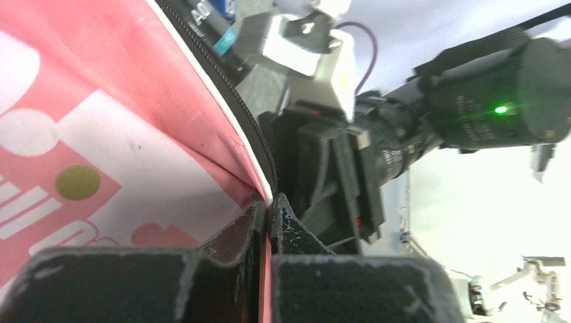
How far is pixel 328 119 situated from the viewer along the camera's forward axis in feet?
0.55

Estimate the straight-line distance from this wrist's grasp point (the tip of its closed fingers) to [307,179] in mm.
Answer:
23

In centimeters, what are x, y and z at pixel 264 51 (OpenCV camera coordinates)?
(-1.0, -5.5, 14.2)

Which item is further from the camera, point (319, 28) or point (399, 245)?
point (399, 245)

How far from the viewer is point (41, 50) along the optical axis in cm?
14.7

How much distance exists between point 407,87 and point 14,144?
0.25 metres

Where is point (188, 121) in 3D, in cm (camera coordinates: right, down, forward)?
(-4.8, -2.1, 14.6)

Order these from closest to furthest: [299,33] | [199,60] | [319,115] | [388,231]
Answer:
[199,60] < [299,33] < [319,115] < [388,231]

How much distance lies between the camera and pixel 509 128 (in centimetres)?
15.1

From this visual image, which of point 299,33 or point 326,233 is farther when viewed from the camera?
point 326,233

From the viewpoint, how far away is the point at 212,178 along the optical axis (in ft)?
0.52

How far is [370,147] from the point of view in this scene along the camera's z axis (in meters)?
0.16

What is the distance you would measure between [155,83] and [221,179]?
0.06 m

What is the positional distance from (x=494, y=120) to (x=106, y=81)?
0.21 metres

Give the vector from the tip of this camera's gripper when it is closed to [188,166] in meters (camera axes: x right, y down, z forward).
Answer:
(-0.047, -0.016, 0.010)

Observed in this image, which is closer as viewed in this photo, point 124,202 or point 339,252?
point 124,202

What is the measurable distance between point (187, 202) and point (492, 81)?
0.585ft

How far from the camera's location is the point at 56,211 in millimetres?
157

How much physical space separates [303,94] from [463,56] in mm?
141

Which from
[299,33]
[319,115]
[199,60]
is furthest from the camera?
[319,115]

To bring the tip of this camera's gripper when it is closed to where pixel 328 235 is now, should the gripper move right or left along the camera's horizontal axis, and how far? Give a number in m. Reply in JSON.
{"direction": "right", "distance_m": 0.034}

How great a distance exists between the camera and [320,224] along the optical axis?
181 mm

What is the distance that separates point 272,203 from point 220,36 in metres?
0.26

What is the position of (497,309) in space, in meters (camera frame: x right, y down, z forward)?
(0.665, 0.457, 0.896)

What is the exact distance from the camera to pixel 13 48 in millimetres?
142

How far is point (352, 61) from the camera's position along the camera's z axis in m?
0.17

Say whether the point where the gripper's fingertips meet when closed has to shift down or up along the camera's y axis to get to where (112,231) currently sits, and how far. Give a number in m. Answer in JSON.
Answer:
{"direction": "down", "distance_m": 0.022}
